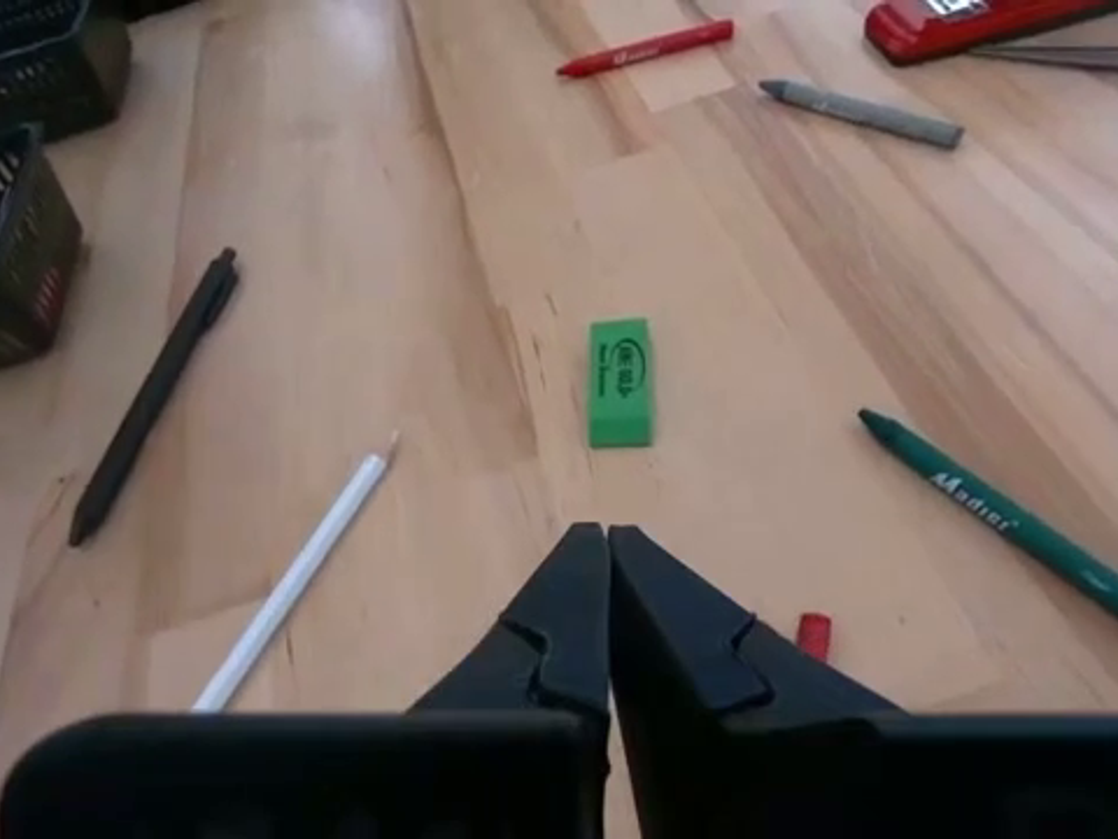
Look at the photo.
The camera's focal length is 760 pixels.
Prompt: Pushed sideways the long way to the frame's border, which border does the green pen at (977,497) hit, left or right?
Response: left

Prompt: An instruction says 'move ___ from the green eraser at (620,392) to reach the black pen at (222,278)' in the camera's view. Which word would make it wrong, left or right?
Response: right

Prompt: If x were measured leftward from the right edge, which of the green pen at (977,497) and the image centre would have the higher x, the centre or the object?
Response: the centre

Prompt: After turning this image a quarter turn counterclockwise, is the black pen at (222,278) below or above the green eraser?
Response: below

